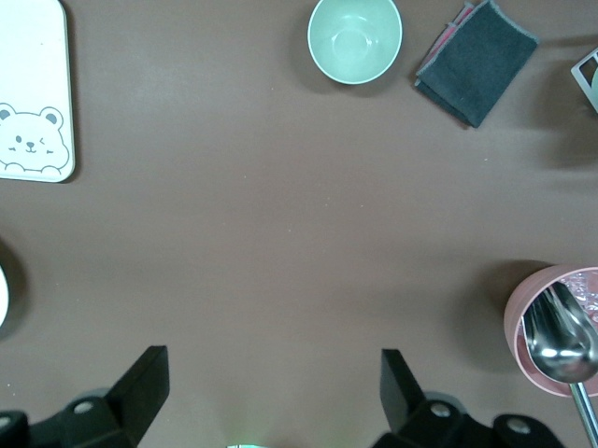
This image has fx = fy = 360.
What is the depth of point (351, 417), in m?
0.625
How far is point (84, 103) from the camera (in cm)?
53.1
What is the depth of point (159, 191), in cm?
55.4
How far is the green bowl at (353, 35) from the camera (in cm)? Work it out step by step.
True span ≈ 11.8 cm
Opposite edges: (308, 42), (401, 42)
Apparent span = 401 − 308 = 93 px
Depth = focal length × true span ÷ apparent span = 360 × 11.8 ÷ 93 = 45.7 cm
